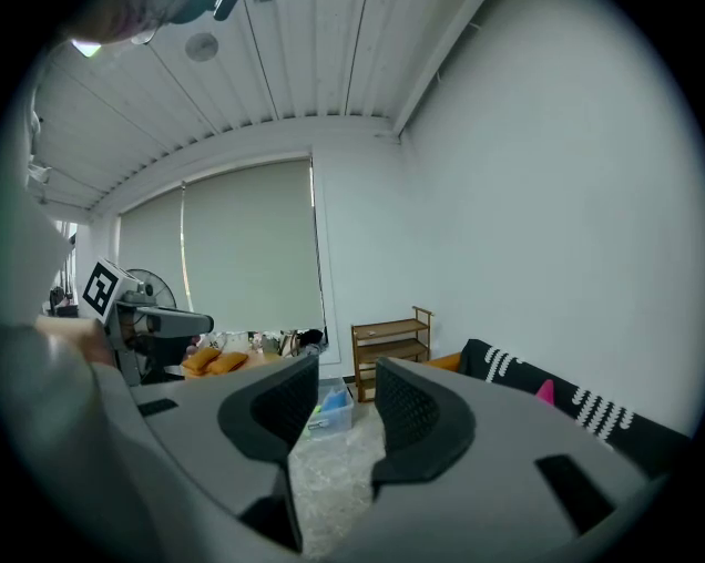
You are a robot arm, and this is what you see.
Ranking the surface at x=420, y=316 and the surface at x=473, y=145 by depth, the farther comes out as the surface at x=420, y=316.
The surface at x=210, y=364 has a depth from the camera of 1.13 m.
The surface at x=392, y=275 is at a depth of 1.69 m.
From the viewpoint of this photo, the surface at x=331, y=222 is 1.59 m away.
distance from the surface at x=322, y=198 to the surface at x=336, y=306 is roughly 1.09 m
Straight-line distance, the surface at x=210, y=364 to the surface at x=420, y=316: 2.08 m.
